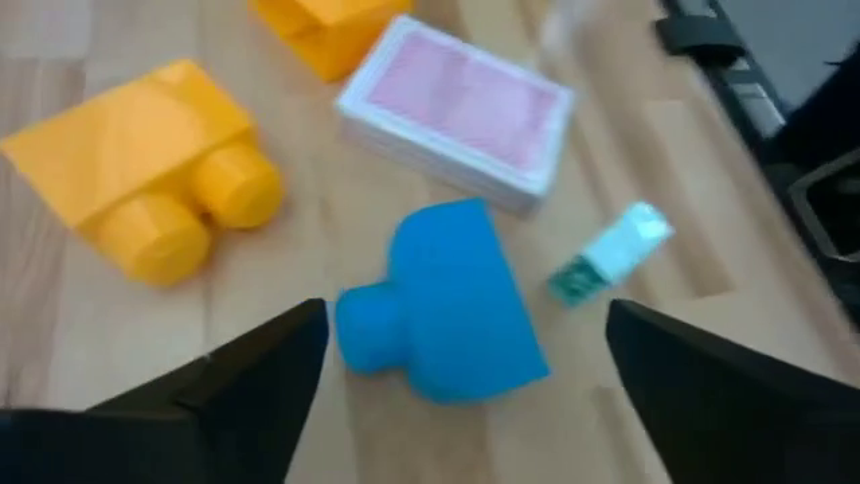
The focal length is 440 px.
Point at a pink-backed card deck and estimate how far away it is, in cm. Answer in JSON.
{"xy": [454, 109], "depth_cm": 18.5}
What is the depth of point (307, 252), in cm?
16.5
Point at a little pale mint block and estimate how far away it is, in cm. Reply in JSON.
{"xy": [608, 252], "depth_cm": 15.4}
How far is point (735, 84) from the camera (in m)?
0.264
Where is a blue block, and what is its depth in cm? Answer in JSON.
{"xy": [444, 305], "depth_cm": 13.3}
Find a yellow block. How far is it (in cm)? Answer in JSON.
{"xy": [149, 167], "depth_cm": 13.5}
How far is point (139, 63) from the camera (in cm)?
18.6
